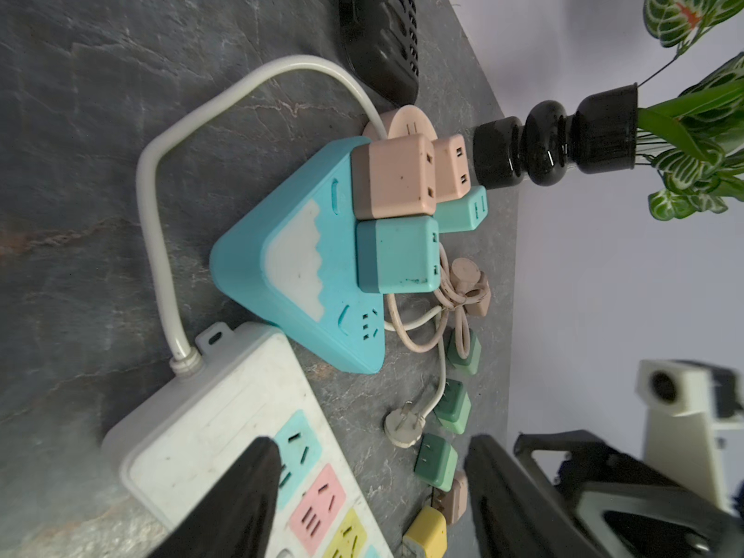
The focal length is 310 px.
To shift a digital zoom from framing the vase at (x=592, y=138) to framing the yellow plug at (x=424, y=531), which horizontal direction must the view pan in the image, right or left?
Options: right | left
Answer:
left
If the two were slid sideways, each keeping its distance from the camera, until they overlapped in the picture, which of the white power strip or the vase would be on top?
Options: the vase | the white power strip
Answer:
the white power strip
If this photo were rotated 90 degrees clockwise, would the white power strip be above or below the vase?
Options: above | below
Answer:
above
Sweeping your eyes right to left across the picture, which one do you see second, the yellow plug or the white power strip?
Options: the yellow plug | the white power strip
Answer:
the white power strip
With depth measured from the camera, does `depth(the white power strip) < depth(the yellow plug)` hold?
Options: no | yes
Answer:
yes
